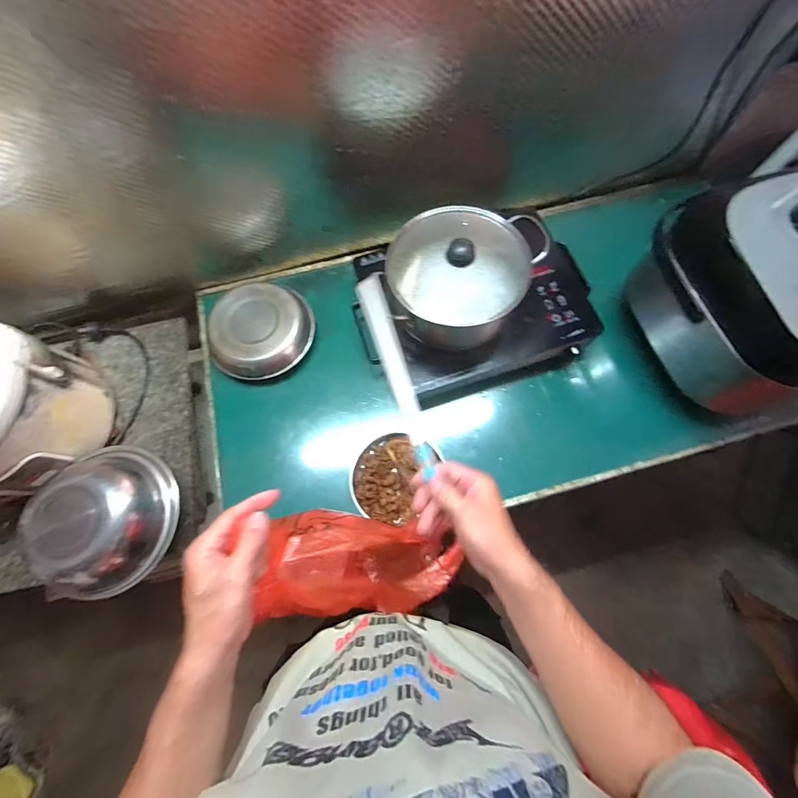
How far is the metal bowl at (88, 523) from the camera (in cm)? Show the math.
Endpoints: (18, 524), (177, 523)
True span ≈ 24.5 cm
Apparent span = √((177 − 18)² + (524 − 523)²) = 159 px
Focal length ≈ 370 px
Distance from the camera = focal length × true span ÷ apparent span = 370 × 24.5 ÷ 159 = 57.0 cm
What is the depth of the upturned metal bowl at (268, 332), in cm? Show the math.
Endpoints: (207, 332), (315, 332)
True span ≈ 20.9 cm
Apparent span = 315 − 207 = 108 px
Distance from the camera = focal length × true span ÷ apparent span = 370 × 20.9 ÷ 108 = 71.6 cm
